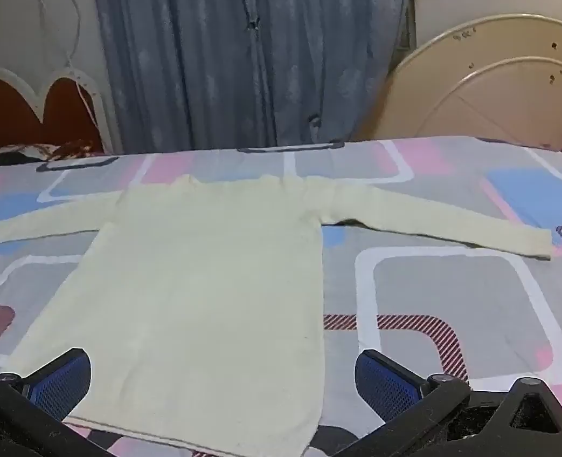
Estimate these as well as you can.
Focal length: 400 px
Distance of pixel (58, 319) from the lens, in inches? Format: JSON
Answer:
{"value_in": 17.3}
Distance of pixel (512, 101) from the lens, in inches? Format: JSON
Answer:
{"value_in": 60.5}
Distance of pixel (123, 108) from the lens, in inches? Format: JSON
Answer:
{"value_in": 65.6}
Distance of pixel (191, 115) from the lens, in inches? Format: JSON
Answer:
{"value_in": 66.0}
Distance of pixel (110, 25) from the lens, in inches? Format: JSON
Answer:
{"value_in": 58.5}
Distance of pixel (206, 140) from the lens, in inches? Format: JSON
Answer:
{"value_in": 68.1}
